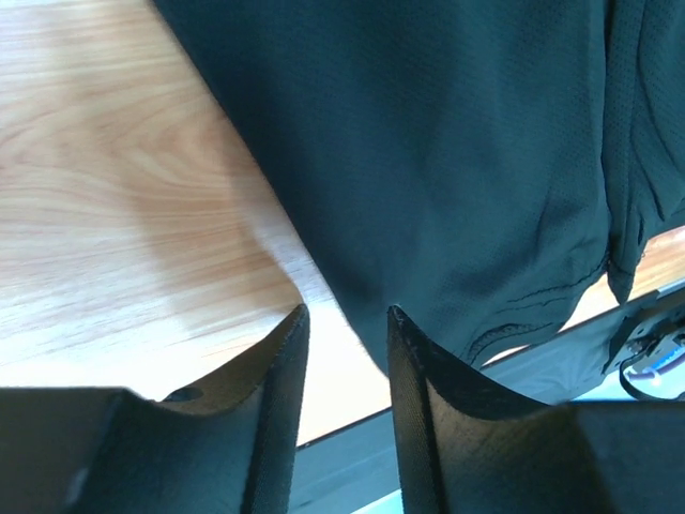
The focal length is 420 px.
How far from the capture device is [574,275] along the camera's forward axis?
0.21 meters

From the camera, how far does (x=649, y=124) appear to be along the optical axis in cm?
15.9

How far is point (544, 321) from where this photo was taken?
22.6 centimetres

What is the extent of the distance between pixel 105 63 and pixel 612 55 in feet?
0.48

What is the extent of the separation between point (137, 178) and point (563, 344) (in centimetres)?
27.3

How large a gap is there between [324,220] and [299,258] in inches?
0.63

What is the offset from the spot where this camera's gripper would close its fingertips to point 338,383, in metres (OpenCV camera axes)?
(-0.004, 0.036, 0.042)

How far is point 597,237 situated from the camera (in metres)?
0.20

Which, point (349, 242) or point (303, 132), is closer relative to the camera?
point (303, 132)

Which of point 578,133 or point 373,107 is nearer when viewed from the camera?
point 373,107

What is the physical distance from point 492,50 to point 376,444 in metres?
0.22

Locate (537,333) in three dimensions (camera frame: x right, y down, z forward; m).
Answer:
(0.105, 0.041, 0.232)

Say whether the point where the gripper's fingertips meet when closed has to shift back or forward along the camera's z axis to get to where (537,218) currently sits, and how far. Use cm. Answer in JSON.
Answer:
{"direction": "forward", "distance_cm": 2.4}

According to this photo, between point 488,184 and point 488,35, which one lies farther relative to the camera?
point 488,184

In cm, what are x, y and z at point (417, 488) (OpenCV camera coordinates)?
(1.4, 4.8, 8.7)

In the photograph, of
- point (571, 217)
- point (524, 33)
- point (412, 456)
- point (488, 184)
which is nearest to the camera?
point (412, 456)

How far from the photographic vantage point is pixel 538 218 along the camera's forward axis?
0.17 m

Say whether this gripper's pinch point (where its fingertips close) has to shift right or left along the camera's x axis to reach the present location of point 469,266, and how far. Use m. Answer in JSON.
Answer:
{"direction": "right", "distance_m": 0.050}

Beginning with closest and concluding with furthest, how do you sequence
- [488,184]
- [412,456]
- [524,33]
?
[412,456], [524,33], [488,184]

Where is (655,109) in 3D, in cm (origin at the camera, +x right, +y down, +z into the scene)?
(11.3, -5.6, 15.3)

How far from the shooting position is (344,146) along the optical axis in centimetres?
11.3

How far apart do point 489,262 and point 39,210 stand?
0.15m

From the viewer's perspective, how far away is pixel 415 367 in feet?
0.30

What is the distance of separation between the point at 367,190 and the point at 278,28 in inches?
2.03

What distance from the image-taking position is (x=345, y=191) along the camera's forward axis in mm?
122

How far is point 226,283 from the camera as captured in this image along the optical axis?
0.13 m

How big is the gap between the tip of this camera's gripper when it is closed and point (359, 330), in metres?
0.02
